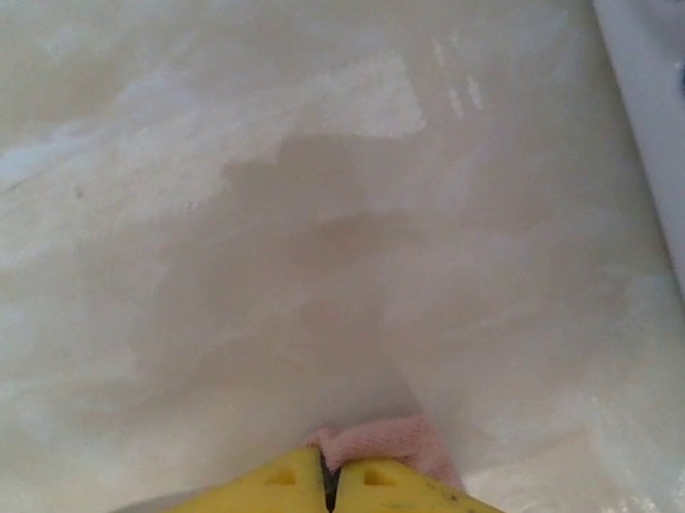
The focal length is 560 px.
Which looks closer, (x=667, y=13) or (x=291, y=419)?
(x=667, y=13)

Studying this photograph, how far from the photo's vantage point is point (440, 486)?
76 millimetres

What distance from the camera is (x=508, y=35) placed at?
0.09 meters

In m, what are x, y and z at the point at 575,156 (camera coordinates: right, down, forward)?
(0.038, -0.016, 0.092)

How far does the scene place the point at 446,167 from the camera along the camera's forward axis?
0.09m

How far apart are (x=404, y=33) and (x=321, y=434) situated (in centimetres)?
6.7

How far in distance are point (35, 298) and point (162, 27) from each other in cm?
4.8

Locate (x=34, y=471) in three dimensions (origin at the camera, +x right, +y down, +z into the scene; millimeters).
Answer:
(-53, 37, 92)

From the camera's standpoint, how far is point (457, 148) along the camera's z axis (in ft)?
0.30

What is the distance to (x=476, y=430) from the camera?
0.313 ft

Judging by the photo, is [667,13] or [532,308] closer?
[667,13]

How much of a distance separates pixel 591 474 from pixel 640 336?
1.02 inches

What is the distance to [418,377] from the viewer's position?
0.09 m

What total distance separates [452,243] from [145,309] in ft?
0.17

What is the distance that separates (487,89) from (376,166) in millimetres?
22

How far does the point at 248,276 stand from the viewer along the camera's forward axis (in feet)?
0.30

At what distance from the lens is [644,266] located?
9.4cm

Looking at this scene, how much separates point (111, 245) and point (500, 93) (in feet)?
0.22

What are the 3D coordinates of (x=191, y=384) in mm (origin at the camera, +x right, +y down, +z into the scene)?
(-25, 22, 92)

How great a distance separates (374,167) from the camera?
0.296 feet
